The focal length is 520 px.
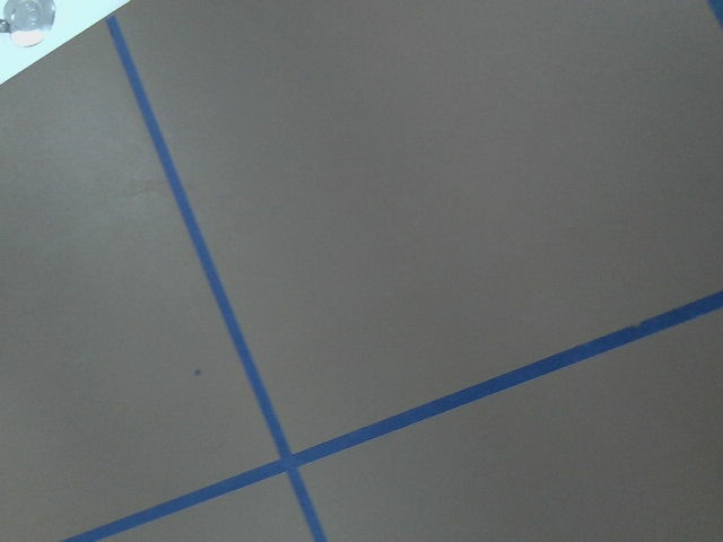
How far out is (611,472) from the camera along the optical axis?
34.7 cm

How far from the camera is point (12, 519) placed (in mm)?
460

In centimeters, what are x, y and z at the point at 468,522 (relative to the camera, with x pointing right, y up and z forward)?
(7.5, -17.5, 36.9)

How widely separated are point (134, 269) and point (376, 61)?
10.08 inches

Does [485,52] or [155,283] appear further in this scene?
[155,283]

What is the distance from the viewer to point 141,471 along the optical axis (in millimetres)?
430

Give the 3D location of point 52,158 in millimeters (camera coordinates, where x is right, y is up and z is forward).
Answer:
(-270, 100, 457)

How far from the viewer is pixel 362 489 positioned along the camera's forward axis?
15.23 inches

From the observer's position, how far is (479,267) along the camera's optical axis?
0.37m

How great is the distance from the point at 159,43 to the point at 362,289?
26.7 centimetres

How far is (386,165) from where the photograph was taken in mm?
387

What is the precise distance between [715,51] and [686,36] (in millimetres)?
20

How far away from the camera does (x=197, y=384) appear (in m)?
0.42

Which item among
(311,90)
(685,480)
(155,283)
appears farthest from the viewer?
(155,283)

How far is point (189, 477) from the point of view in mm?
420

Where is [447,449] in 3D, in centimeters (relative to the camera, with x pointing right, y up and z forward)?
(6.1, -12.6, 37.3)

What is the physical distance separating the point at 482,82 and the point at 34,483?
1.629 ft

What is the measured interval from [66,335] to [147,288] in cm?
8.9

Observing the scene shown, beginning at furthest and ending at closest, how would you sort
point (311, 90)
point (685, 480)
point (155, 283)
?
point (155, 283) → point (311, 90) → point (685, 480)

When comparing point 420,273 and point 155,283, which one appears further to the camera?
point 155,283

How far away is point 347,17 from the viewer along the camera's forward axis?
39.6 cm

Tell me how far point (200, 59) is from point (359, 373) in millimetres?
282

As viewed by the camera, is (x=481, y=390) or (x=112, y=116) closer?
(x=481, y=390)
